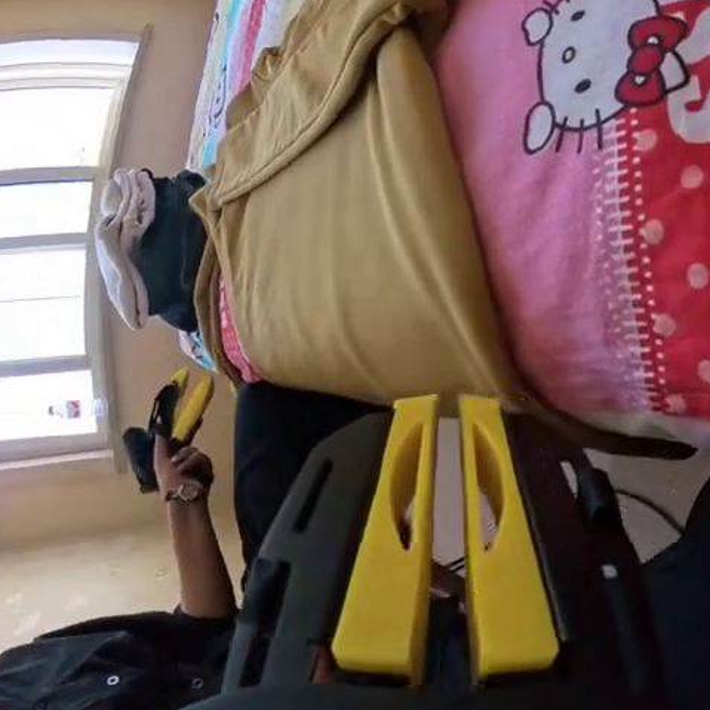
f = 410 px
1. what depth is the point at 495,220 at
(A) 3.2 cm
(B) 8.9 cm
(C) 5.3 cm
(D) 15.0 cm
(D)
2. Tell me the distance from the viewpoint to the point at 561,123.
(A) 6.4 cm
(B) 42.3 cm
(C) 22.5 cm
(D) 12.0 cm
(D)
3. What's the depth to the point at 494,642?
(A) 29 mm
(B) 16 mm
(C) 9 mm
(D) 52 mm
(D)
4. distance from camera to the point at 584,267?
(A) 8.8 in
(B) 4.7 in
(B)
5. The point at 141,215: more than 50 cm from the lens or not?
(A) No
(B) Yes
(B)
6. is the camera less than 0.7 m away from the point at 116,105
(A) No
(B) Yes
(A)
